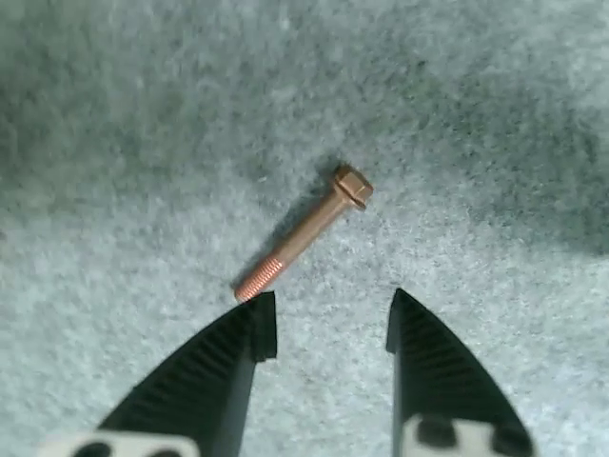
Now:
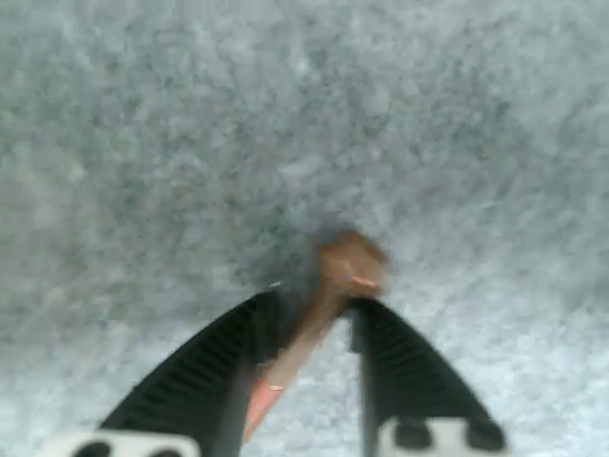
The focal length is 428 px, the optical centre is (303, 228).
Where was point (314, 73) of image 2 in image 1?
[294, 32]
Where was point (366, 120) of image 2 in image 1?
[327, 66]
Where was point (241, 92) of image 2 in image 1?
[246, 40]
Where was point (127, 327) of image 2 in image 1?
[160, 200]
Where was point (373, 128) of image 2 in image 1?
[332, 72]
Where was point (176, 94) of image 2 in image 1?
[205, 38]
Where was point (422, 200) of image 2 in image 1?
[364, 126]
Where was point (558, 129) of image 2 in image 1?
[458, 83]
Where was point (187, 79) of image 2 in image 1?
[213, 29]
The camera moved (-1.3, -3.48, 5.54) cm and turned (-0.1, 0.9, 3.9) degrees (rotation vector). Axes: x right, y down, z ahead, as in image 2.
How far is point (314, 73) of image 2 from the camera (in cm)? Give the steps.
Same point in image 1: (294, 32)
Lens distortion: small
With the camera's turn undone = (294, 32) rotated by (0.1, -0.9, -3.9) degrees = (274, 32)
Disparity in y = 32 − 73 = -41 px
Pixels from centre = 32 − 228 = -196 px
Depth = (focal length × move down − pixels from centre × move ahead) ÷ disparity = (428 × (-3.48) − (-196) × 5.54) ÷ (-41) = (-1489.44 − (-1085.84)) ÷ (-41) = -403.6 ÷ (-41) = 9.8 cm
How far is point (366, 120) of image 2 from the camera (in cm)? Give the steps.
Same point in image 1: (327, 66)
Lens distortion: small
With the camera's turn undone = (327, 66) rotated by (0.1, -0.9, -3.9) degrees = (309, 64)
Disparity in x = 309 − 366 = -57 px
Pixels from centre = 309 − 303 = 6 px
Depth = (focal length × move right − pixels from centre × move ahead) ÷ disparity = (428 × (-1.3) − 6 × 5.54) ÷ (-57) = (-556.4 − 33.24) ÷ (-57) = -589.64 ÷ (-57) = 10.3 cm
